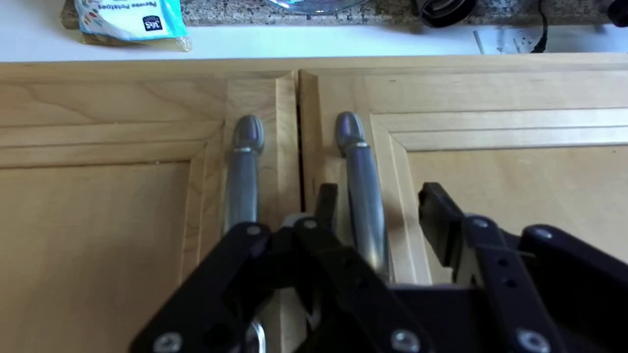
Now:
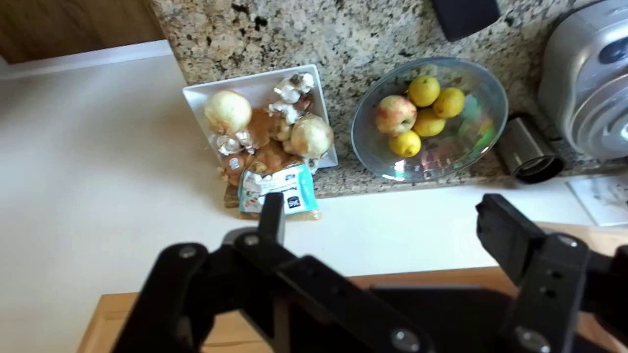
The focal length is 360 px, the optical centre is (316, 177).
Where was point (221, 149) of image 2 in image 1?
out of view
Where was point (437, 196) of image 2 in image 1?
[338, 37]
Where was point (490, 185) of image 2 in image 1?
[396, 27]
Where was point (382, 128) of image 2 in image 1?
out of view
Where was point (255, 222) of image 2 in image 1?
[105, 49]
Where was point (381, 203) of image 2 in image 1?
[268, 37]
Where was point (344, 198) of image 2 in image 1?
[223, 28]
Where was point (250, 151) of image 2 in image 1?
out of view
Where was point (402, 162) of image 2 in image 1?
out of view
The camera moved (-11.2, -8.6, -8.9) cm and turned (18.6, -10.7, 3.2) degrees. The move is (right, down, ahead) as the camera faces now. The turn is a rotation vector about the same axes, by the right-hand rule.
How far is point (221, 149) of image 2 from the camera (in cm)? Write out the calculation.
In image 1: out of view, so can't triangulate
Estimated depth ≈ 80.8 cm
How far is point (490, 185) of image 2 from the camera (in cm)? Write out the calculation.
In image 1: (396, 27)
Lens distortion: small
Corrected for the turn = (396, 27) rotated by (-18.6, 10.7, -3.2) degrees = (456, 141)
Shift in y = 141 − 185 = -44 px
Pixels from centre = 141 − 177 = -36 px
Depth = (focal length × move down − pixels from centre × move ahead) ÷ shift = (360 × (-8.6) − (-36) × (-8.9)) ÷ (-44) = (-3096 − 320.4) ÷ (-44) = -3416.4 ÷ (-44) = 77.6 cm
